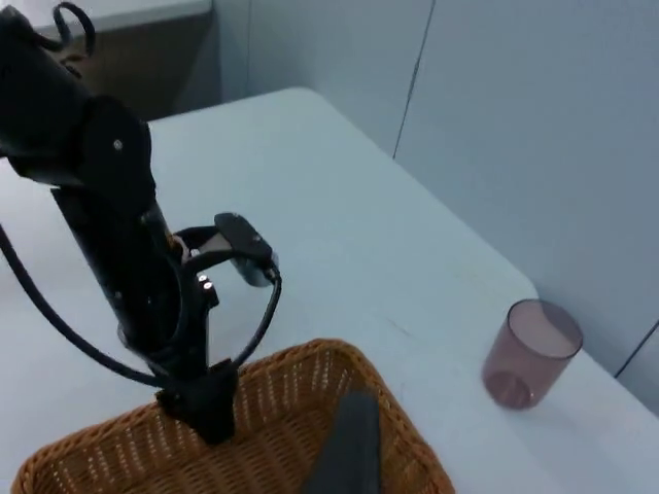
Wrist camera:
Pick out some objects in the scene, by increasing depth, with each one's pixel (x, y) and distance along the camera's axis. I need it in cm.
1. brown wicker basket: [286, 401]; 57.5 cm
2. pink transparent cup: [536, 340]; 59.7 cm

